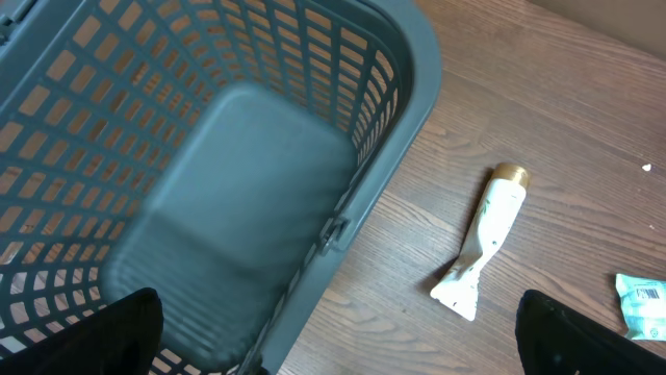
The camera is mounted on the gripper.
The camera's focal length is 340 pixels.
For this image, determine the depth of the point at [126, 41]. It's about 0.324 m away.
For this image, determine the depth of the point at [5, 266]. It's about 0.327 m away.
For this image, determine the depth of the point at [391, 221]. It's about 0.481 m away.
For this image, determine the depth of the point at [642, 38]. It's about 0.496 m away.
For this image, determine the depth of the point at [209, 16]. It's about 0.369 m away.
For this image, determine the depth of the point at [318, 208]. It's about 0.475 m away.
